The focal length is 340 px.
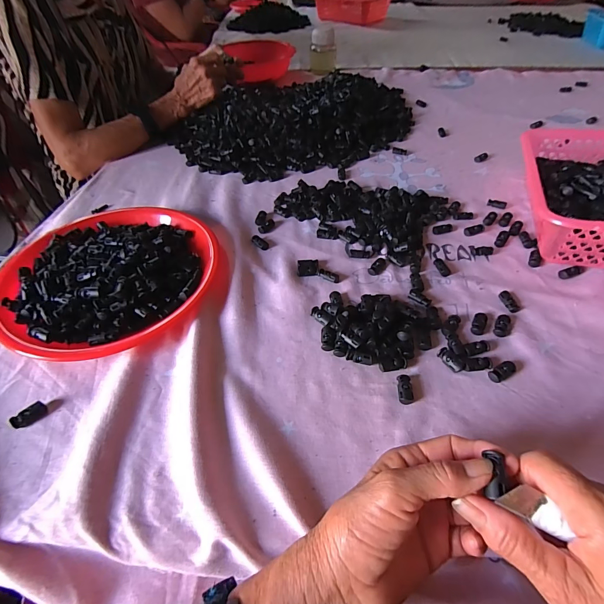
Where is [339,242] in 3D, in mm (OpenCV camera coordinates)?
(53, -85, 480)

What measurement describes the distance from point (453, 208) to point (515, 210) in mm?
92

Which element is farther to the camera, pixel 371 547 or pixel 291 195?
pixel 291 195

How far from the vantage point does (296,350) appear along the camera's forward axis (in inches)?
14.46

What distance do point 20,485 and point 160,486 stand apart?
0.380 ft

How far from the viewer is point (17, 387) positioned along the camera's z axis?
33.8cm

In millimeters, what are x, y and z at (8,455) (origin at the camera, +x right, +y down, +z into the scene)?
(-255, 134, 295)

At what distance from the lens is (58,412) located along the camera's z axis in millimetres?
322

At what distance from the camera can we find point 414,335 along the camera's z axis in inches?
14.49

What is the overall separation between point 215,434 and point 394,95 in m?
0.795

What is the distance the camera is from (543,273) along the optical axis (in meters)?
0.432

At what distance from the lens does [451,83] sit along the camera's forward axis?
871mm

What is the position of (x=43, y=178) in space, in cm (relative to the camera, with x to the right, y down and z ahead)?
(-62.3, -29.8, 81.5)

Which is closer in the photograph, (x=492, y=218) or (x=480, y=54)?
(x=492, y=218)

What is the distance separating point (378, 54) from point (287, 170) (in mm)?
728

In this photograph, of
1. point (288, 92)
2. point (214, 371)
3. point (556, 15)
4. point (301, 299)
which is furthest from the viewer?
point (556, 15)

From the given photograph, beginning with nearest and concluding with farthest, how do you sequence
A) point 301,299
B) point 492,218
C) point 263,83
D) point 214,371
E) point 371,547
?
point 371,547
point 214,371
point 301,299
point 492,218
point 263,83

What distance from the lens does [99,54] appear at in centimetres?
66.3

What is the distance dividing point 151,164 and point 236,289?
0.375 meters

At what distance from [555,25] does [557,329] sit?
137.6cm

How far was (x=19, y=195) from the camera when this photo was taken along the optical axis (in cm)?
79.8

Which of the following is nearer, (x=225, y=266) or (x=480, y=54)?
(x=225, y=266)

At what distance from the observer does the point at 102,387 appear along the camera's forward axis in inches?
13.24
